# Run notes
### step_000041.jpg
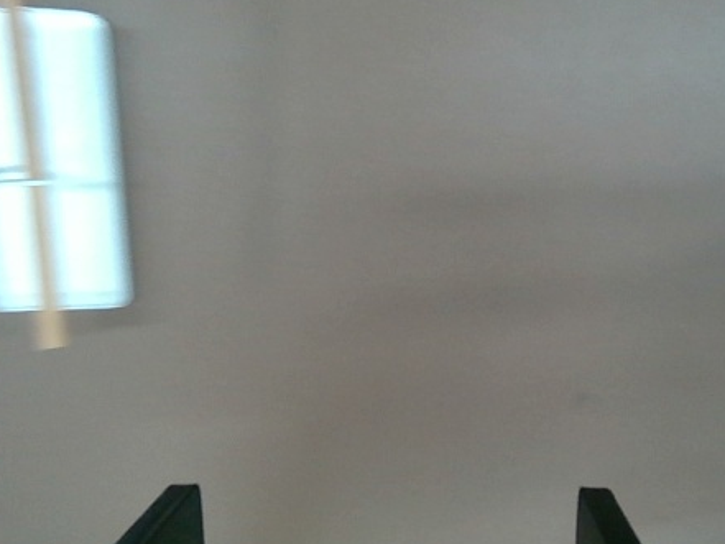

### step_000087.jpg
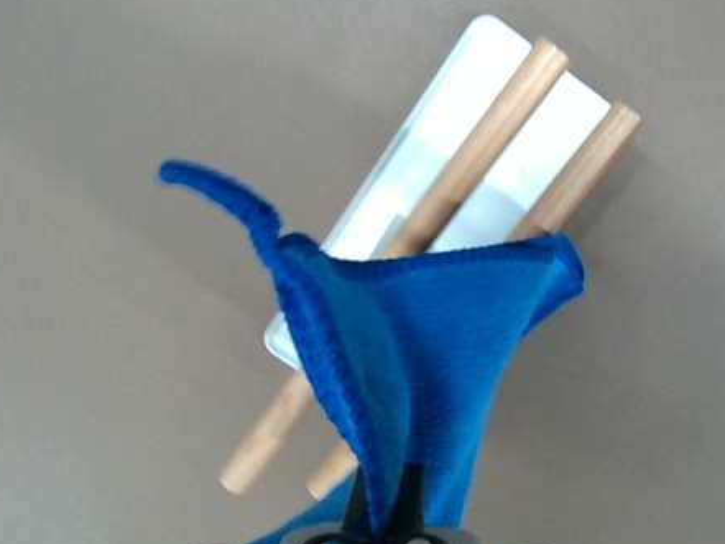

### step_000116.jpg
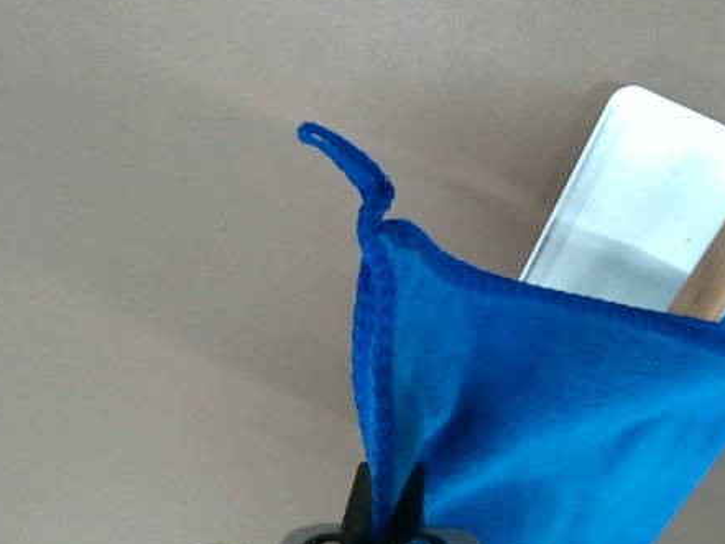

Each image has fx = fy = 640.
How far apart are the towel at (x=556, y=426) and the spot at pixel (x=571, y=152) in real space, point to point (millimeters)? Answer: I'd say 182 mm.
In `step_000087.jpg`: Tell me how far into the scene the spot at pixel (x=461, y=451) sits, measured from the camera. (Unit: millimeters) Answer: Roughly 183 mm from the viewpoint.
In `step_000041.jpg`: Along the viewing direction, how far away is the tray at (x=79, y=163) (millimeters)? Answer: Depth: 550 mm.
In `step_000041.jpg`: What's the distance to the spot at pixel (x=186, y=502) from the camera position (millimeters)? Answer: The depth is 152 mm.
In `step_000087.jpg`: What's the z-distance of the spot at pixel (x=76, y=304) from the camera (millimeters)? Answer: Looks like 438 mm.
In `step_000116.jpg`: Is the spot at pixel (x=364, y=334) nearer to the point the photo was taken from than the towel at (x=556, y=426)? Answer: yes
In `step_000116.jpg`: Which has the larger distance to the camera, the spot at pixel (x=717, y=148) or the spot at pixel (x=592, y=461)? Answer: The spot at pixel (x=717, y=148) is the more distant one.
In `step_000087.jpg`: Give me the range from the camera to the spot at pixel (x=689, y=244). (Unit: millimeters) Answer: Looks like 359 mm.
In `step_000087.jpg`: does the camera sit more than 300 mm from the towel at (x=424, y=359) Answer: no
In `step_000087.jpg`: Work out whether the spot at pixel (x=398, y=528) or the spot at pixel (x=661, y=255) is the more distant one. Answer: The spot at pixel (x=661, y=255) is the farther one.
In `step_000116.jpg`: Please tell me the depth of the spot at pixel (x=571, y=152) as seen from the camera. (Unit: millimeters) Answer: That's 316 mm.
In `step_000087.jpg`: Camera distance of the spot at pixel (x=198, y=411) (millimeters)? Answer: Somewhere near 447 mm.
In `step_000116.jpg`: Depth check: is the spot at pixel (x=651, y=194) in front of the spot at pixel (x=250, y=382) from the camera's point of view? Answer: yes
